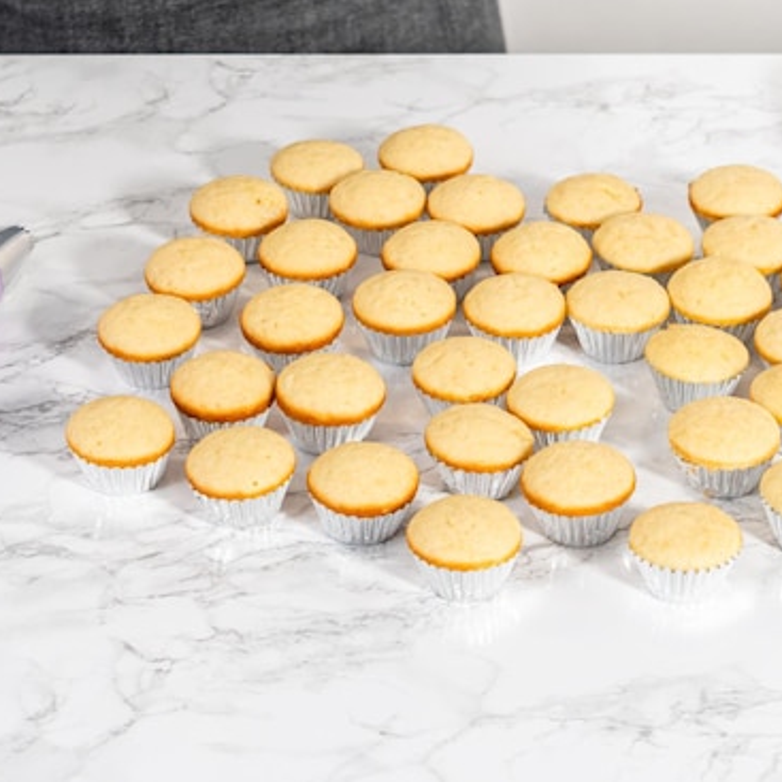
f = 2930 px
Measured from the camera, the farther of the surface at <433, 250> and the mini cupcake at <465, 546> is the surface at <433, 250>.
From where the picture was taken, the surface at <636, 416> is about 133 cm away.
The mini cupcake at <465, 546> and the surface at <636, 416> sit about 16 cm from each other.
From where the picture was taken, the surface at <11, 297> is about 142 cm away.
